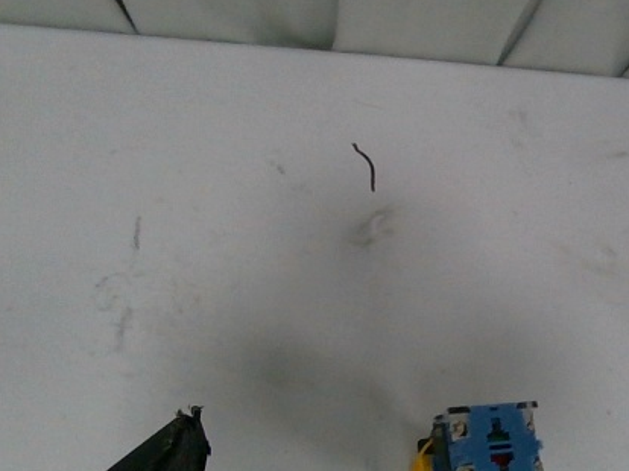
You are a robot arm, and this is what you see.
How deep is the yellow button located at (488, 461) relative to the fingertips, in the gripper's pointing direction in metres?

0.067m

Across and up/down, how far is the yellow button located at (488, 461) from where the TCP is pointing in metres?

right: 0.024m, down: 0.078m

